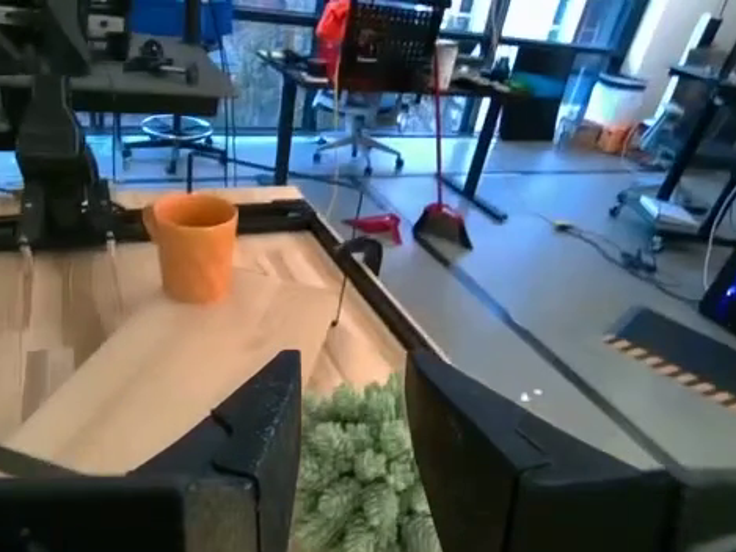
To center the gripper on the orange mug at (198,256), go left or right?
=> Left!
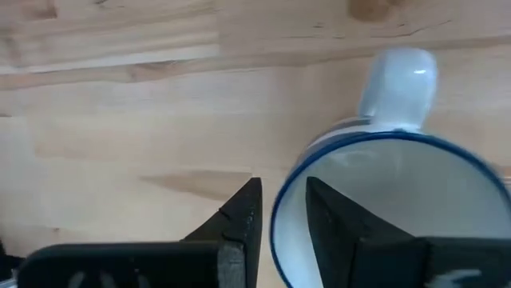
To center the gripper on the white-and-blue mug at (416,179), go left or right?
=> Right!
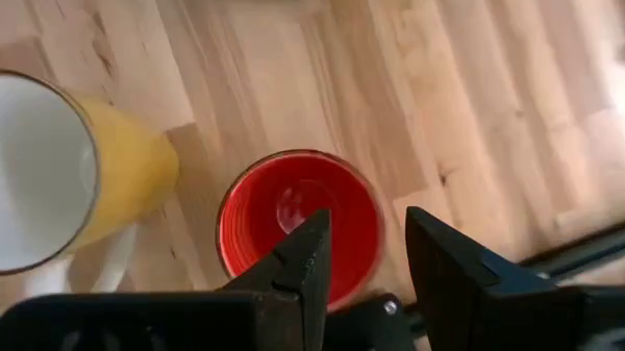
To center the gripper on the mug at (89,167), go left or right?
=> Left!
